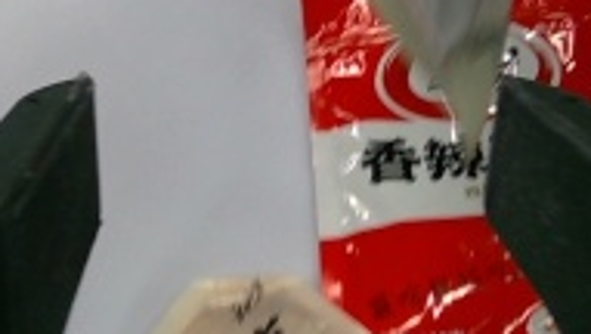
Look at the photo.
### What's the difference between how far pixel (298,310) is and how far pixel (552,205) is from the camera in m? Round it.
0.17 m.

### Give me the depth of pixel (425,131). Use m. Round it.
0.32 m.

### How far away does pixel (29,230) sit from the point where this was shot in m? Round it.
0.07 m.

